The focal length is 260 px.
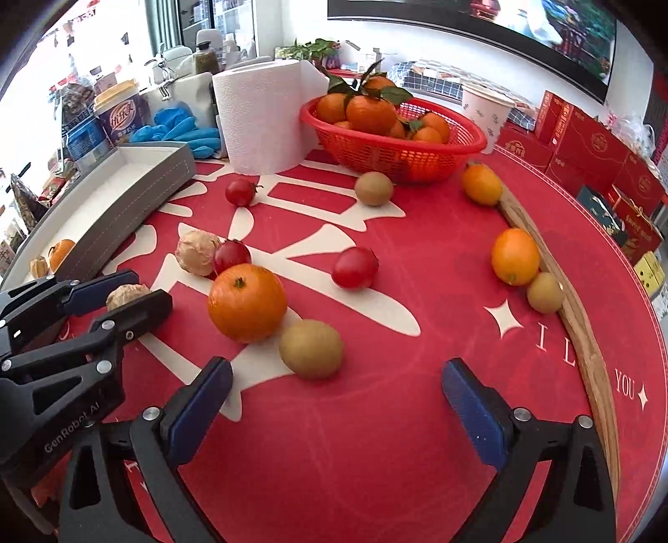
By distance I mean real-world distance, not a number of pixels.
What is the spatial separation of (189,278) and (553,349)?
0.764 feet

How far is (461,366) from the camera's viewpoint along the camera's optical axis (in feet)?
0.32

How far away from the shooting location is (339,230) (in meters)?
0.17

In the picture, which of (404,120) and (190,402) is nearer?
(190,402)

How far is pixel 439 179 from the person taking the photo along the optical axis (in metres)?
0.19

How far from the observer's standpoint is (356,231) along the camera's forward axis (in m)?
0.17

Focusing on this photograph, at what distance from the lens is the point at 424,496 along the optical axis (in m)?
0.08

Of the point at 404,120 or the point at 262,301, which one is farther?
the point at 404,120

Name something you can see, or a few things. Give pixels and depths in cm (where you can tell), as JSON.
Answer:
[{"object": "kiwi", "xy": [311, 349], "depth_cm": 9.7}, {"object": "big orange", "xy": [246, 303], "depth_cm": 10.1}, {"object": "wooden strip", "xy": [583, 318]}]

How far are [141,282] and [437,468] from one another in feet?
0.67

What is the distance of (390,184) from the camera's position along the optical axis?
16.6cm

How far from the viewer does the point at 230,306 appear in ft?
0.33

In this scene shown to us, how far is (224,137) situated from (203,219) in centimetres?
8.4

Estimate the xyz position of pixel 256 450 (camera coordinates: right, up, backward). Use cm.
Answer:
(-3.5, -7.1, -9.1)

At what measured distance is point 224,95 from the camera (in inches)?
5.80

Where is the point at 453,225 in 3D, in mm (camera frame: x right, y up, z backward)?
(85, 44, -172)

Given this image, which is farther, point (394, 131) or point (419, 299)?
point (394, 131)

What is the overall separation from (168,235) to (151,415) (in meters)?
0.15
